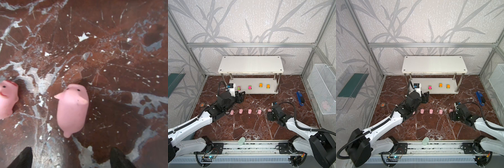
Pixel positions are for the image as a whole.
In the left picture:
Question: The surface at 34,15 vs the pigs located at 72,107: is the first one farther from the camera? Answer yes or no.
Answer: yes

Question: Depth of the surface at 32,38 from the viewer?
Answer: about 0.149 metres

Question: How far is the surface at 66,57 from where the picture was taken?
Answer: about 0.138 metres

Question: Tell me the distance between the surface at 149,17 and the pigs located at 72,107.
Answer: about 0.124 metres

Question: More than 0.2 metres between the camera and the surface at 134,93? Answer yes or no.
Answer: no

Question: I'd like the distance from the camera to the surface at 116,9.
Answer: about 0.141 metres

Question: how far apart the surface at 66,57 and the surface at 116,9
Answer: about 0.079 metres

